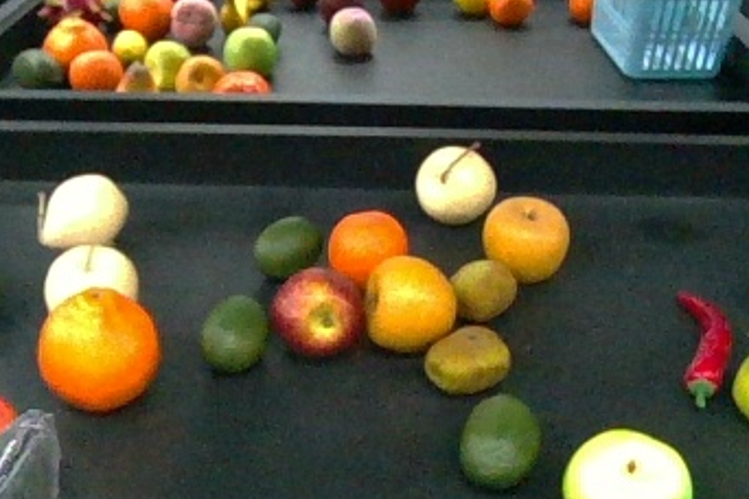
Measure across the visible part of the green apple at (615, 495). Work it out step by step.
Physical size: about 8.2 cm
Edge pixels: (563, 495), (690, 495)
Size in the image = 690 - 563 = 127 px
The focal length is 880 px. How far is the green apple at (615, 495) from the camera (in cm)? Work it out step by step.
Depth = focal length * physical size / size in the image = 880 * 8.2 / 127 = 56.8 cm
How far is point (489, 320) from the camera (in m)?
0.83
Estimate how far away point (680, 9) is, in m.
1.32
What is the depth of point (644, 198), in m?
1.04
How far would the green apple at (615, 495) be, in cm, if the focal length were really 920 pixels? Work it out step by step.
Depth = focal length * physical size / size in the image = 920 * 8.2 / 127 = 59.4 cm
